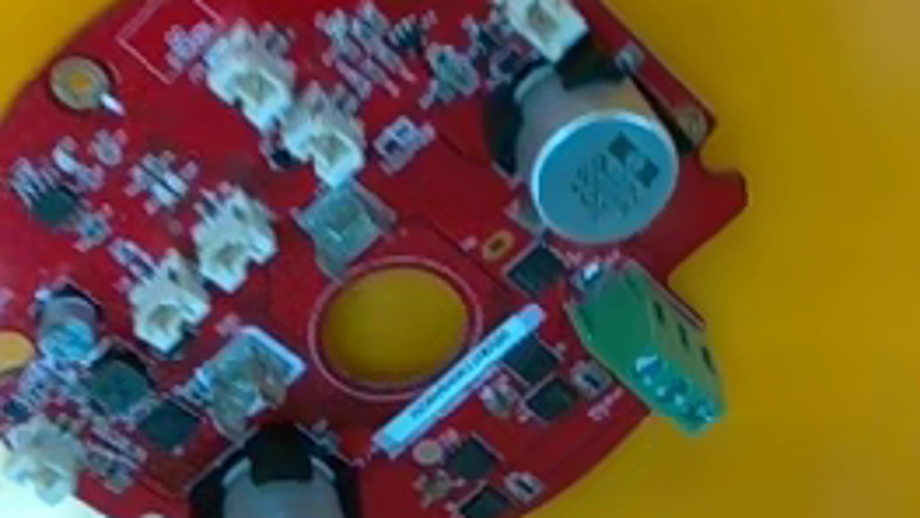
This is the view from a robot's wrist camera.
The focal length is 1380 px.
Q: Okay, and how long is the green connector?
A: 0.8 inches
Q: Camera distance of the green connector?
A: 6.4 inches
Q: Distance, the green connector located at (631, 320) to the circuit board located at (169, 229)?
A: 2.2 inches
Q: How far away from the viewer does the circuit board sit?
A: 6.4 inches
